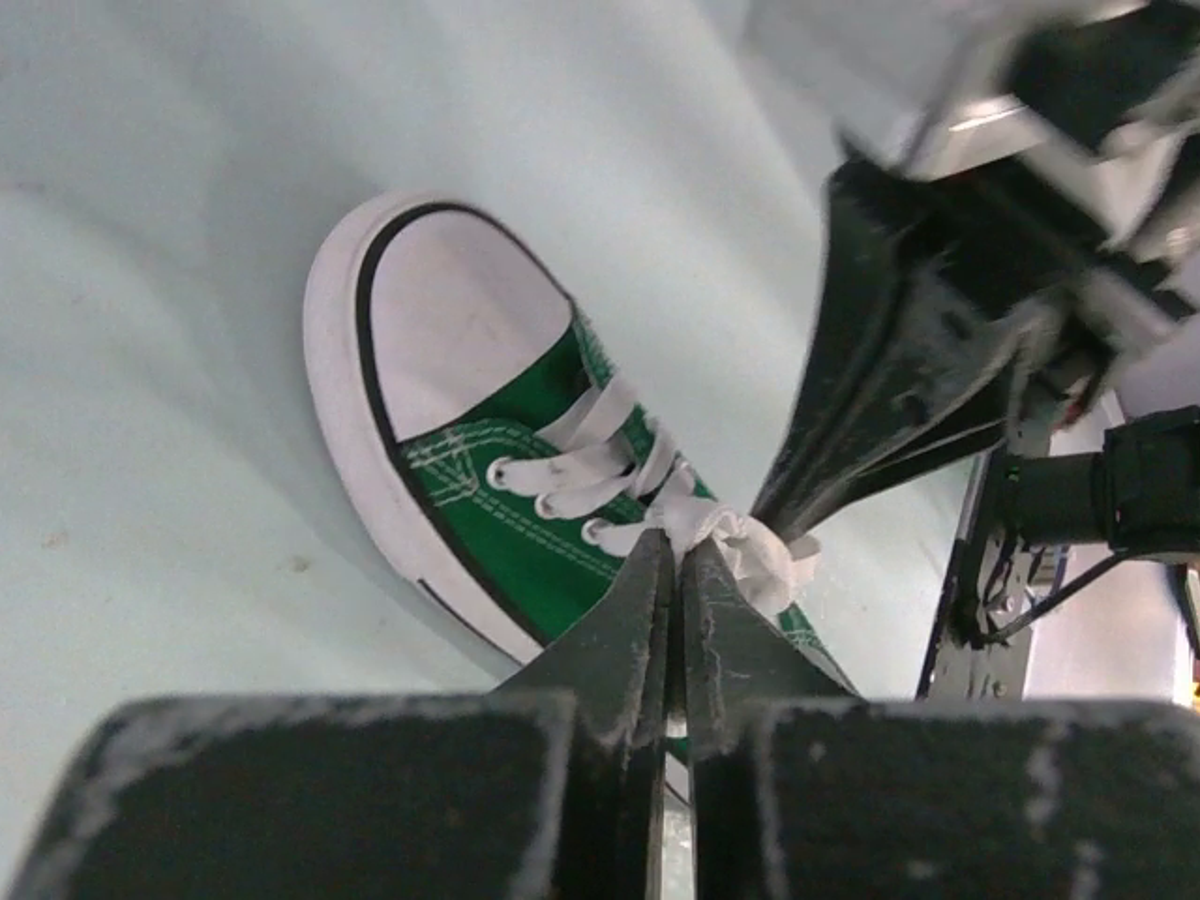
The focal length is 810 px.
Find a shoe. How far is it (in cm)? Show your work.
Position in the image: (512, 469)
Edges: (439, 600), (639, 407)
Apparent size = √((639 − 439)² + (600 − 407)²) = 278 px
Actual size ≈ 8.0 cm
Distance = focal length × actual size / apparent size = 810 × 8.0 / 278 = 23.3 cm
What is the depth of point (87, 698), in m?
0.179
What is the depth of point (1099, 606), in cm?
72.2
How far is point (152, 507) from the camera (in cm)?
19.3
